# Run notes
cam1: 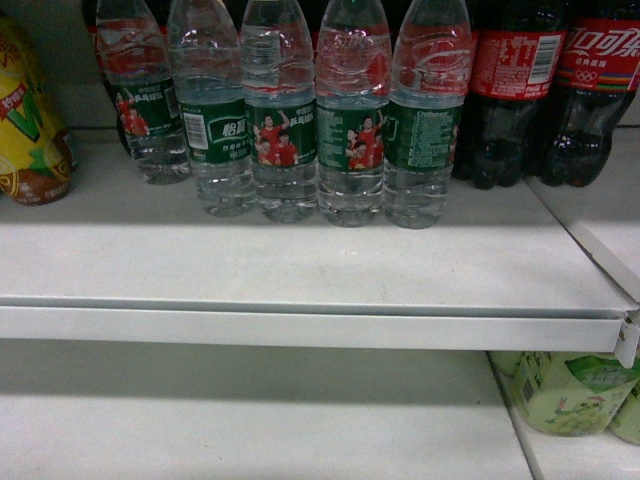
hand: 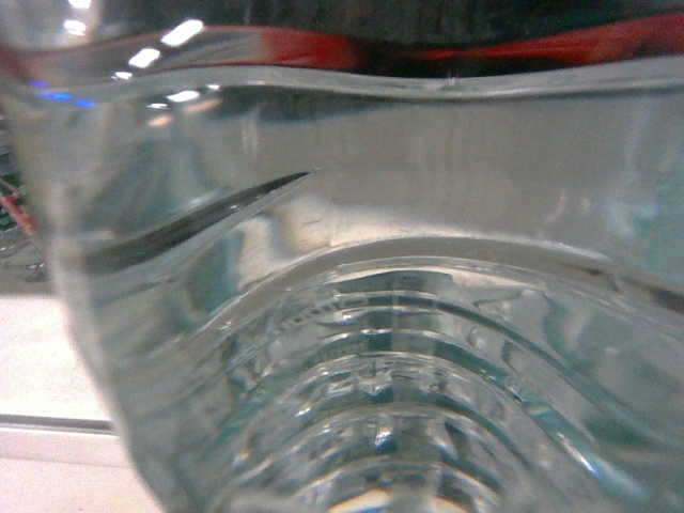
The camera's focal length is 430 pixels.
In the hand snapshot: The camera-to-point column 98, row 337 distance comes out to 25 centimetres.
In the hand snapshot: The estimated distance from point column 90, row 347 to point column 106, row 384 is 4 centimetres.
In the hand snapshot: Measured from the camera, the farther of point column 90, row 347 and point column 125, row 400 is point column 90, row 347.
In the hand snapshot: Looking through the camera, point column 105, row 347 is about 24 centimetres away.
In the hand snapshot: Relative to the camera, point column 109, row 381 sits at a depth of 23 centimetres.
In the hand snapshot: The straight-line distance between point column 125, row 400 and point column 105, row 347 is 4 centimetres.
